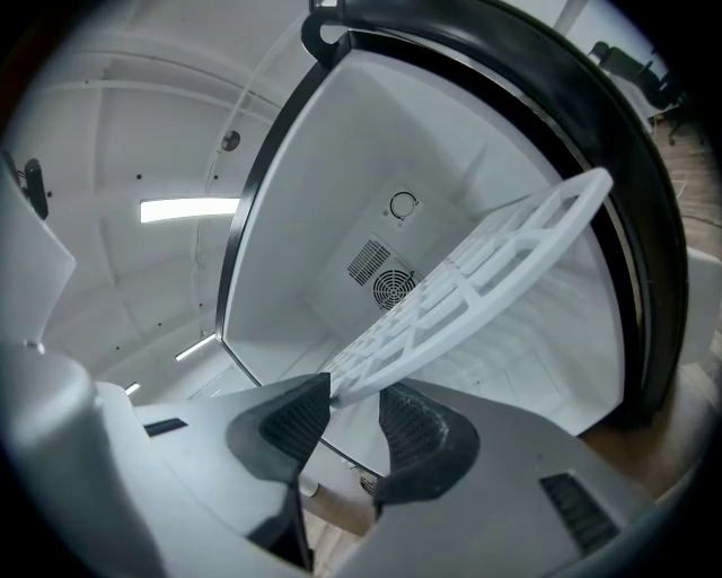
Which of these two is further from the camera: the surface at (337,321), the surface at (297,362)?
surface at (337,321)
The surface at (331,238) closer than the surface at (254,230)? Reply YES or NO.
NO
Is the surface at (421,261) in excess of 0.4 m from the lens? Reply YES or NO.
NO
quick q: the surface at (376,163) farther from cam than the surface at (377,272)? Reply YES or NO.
NO
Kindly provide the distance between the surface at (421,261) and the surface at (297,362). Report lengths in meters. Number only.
0.281
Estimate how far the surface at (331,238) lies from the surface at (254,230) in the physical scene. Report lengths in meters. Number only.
0.151
